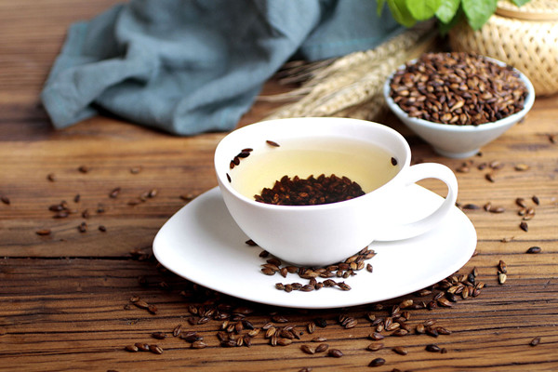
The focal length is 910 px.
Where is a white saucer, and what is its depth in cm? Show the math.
Pixel: (240, 263)
Opposite edges: (153, 252), (469, 258)
Apparent size = sqrt((469 - 153)^2 + (258 - 252)^2) = 316 px
Physical size: about 15.7 cm
Depth = focal length * physical size / apparent size = 910 * 15.7 / 316 = 45.2 cm
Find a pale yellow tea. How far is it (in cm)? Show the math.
Pixel: (312, 164)
Opposite edges: (229, 171), (394, 160)
Apparent size = sqrt((394 - 229)^2 + (171 - 160)^2) = 165 px
Physical size: about 8.7 cm
Depth = focal length * physical size / apparent size = 910 * 8.7 / 165 = 48.0 cm
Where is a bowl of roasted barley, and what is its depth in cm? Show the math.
Pixel: (458, 100)
Opposite edges: (385, 97), (532, 102)
Apparent size = sqrt((532 - 385)^2 + (102 - 97)^2) = 147 px
Physical size: about 9.0 cm
Depth = focal length * physical size / apparent size = 910 * 9.0 / 147 = 55.7 cm
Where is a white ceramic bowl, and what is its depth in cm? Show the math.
Pixel: (459, 134)
Opposite edges: (405, 125), (530, 108)
Apparent size = sqrt((530 - 405)^2 + (125 - 108)^2) = 126 px
Physical size: about 7.6 cm
Depth = focal length * physical size / apparent size = 910 * 7.6 / 126 = 54.9 cm
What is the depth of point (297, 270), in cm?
45.3
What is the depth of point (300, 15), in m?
0.625
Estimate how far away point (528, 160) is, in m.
0.566
